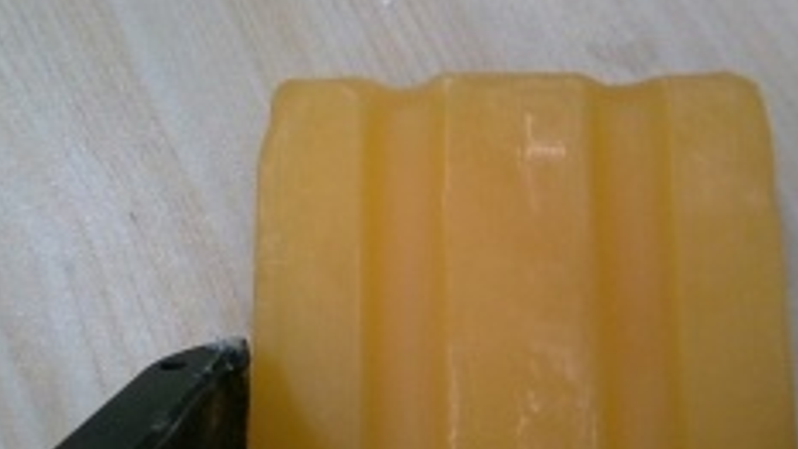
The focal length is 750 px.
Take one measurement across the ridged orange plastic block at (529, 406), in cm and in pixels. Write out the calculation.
True span ≈ 6.4 cm
Edge pixels: (251, 406), (792, 406)
Apparent span = 792 − 251 = 541 px
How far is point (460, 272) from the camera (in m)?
0.100
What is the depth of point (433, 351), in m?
0.087
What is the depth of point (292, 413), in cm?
8.2
